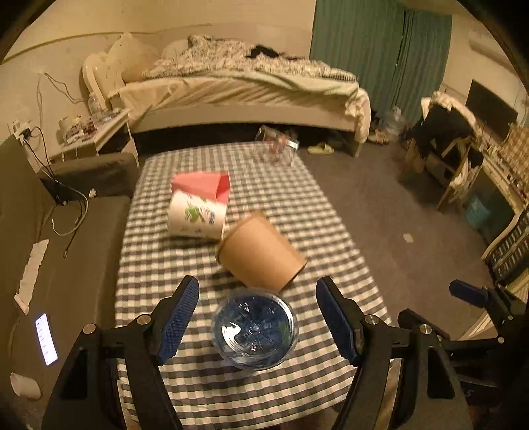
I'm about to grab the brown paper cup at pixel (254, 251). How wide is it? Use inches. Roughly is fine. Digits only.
3
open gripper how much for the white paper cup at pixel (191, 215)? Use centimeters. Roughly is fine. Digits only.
6
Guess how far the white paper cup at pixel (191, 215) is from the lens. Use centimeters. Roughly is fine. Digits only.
28
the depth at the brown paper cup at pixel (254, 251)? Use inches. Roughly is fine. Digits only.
9
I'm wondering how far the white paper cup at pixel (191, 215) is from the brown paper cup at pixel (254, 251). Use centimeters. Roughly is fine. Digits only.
11
